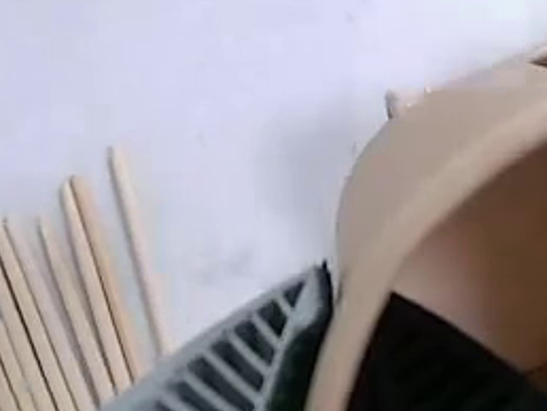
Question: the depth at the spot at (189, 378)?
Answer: 11.6 centimeters, roughly.

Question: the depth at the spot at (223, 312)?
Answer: 35.4 centimeters, roughly.

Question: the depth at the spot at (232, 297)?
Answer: 35.5 centimeters, roughly.

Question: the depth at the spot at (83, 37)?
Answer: 37.9 centimeters, roughly.

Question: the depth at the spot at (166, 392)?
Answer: 11.3 centimeters, roughly.

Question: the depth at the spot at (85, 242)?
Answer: 36.4 centimeters, roughly.

